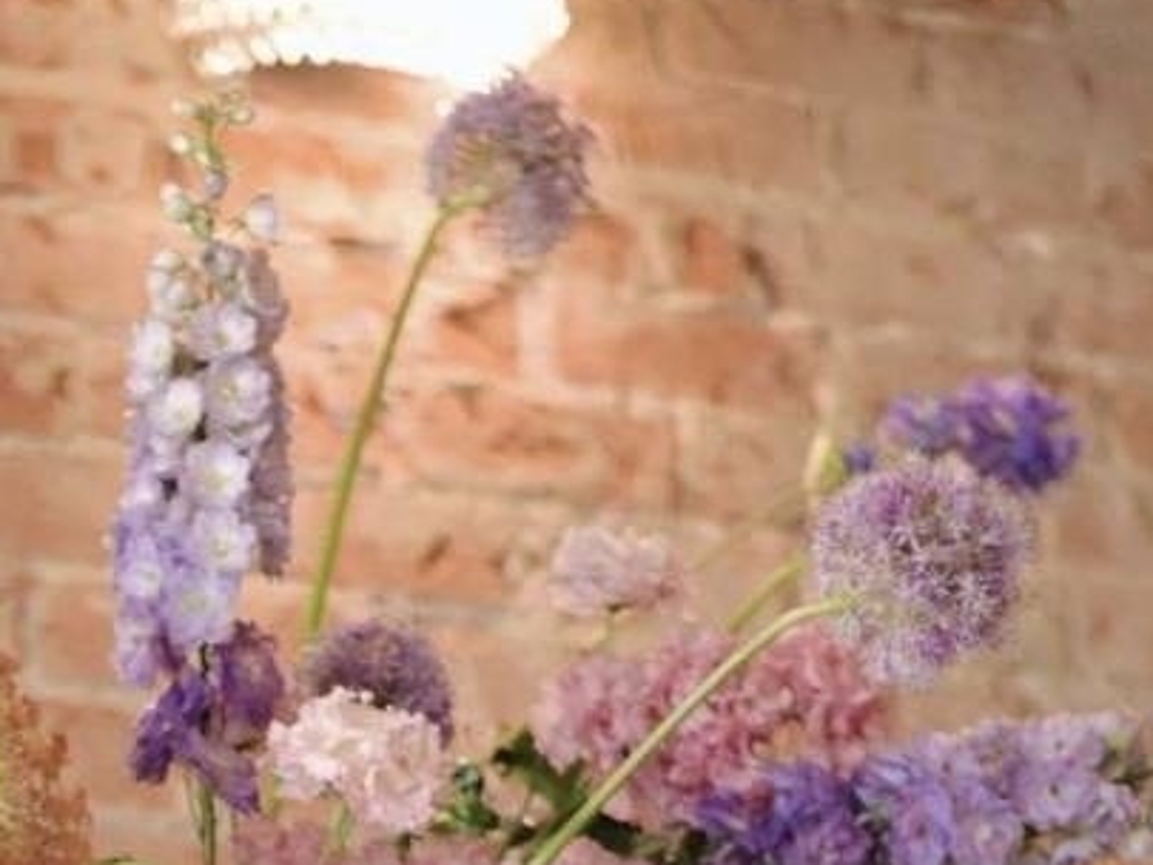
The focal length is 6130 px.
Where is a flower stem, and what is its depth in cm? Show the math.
Pixel: (365, 422)
Endpoints: (308, 633), (445, 206)
Size in pixels = √((445 - 308)² + (633 - 206)²) = 448 px
Physical size ≈ 17.6 cm
Depth = focal length × physical size / size in pixels = 6130 × 17.6 / 448 = 240.8 cm
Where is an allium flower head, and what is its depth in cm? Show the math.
Pixel: (920, 564)
Endpoints: (869, 670), (972, 470)
Size in pixels = √((972 - 869)² + (670 - 470)²) = 225 px
Physical size ≈ 7.6 cm
Depth = focal length × physical size / size in pixels = 6130 × 7.6 / 225 = 207.1 cm
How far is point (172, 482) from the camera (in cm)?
212.9
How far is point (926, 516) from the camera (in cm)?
208.6
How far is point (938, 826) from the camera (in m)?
2.148
